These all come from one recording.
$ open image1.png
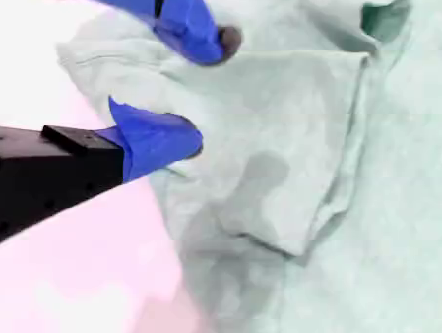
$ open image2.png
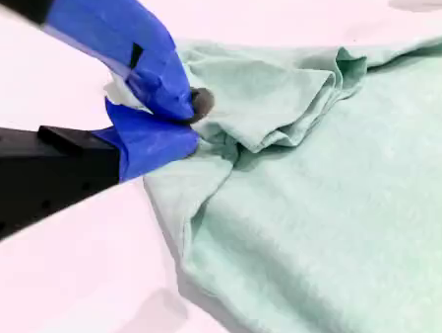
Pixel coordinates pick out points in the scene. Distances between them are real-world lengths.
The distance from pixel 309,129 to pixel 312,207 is 5.5 centimeters.
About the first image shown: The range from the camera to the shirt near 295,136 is 14.8 centimeters.
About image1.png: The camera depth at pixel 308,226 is 13.8 centimeters.
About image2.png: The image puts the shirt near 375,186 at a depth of 14.5 centimeters.
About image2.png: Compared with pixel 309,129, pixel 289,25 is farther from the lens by 16.0 centimeters.
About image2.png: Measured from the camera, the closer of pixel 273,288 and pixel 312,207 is pixel 273,288.
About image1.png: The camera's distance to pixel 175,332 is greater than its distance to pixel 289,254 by 2.5 centimeters.
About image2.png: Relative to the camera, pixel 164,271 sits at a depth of 13.5 centimeters.
